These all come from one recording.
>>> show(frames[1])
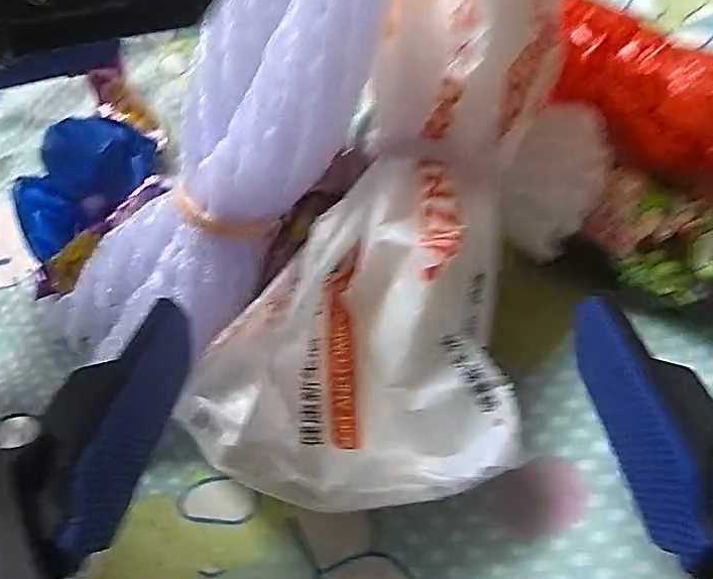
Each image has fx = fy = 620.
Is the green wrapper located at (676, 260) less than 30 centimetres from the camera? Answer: Yes
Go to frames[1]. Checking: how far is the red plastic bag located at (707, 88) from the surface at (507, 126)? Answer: About 5.6 centimetres
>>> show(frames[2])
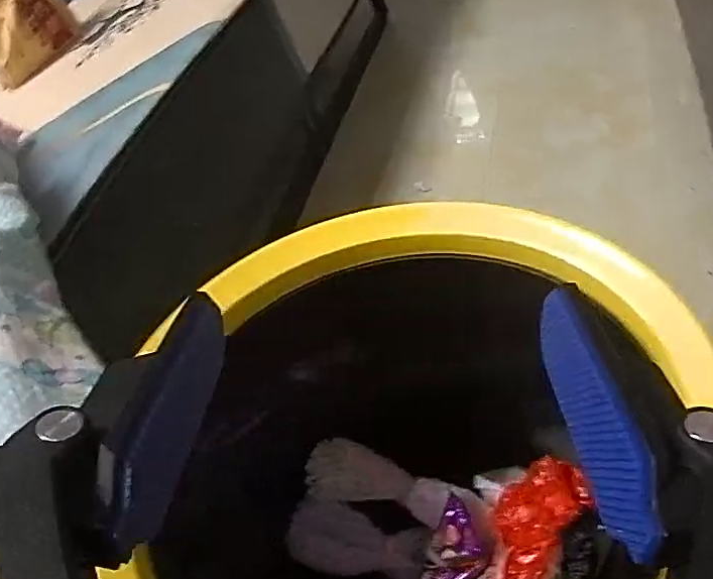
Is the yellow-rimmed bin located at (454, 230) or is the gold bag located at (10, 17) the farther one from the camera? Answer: The gold bag
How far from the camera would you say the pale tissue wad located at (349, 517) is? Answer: About 38.9 centimetres
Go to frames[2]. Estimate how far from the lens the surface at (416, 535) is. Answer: About 40.3 centimetres
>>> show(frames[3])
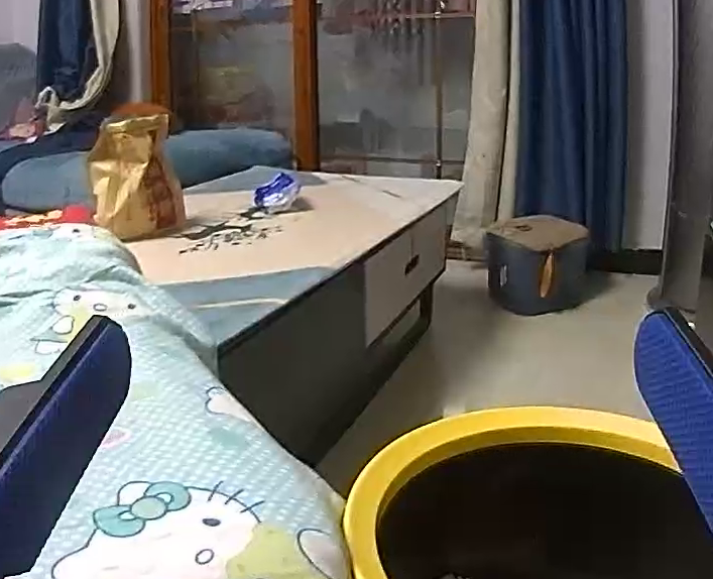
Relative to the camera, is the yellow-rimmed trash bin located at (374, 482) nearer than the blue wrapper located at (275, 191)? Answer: Yes
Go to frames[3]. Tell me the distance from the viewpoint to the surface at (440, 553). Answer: About 42.0 centimetres
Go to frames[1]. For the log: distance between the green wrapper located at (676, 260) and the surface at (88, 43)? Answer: About 15.1 centimetres
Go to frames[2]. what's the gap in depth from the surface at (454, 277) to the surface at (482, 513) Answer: About 6.0 centimetres
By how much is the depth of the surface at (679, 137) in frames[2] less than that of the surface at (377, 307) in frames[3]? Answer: 39.0 centimetres
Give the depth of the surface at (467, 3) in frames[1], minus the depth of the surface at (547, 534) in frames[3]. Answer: -31.6 centimetres
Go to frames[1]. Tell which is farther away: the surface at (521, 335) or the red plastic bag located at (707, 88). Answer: The surface at (521, 335)
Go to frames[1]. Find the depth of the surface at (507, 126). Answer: About 13.6 centimetres
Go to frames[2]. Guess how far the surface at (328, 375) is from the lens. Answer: About 36.0 centimetres
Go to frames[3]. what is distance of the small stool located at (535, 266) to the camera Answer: About 178.9 centimetres
